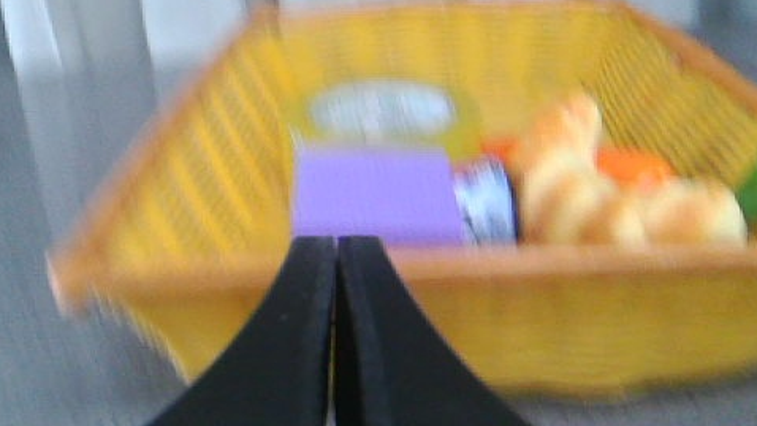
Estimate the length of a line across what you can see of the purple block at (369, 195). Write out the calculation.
Actual span ≈ 5.8 cm
Endpoints: (295, 195), (455, 197)
Apparent span = √((455 - 295)² + (197 - 195)²) = 160 px
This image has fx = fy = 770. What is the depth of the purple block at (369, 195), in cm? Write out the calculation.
Distance = focal length × actual span / apparent span = 770 × 5.8 / 160 = 27.9 cm
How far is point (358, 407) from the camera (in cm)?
7.7
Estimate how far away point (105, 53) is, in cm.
74.4
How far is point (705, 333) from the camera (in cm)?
26.4
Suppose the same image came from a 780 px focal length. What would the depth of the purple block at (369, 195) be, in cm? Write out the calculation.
Distance = focal length × actual span / apparent span = 780 × 5.8 / 160 = 28.3 cm
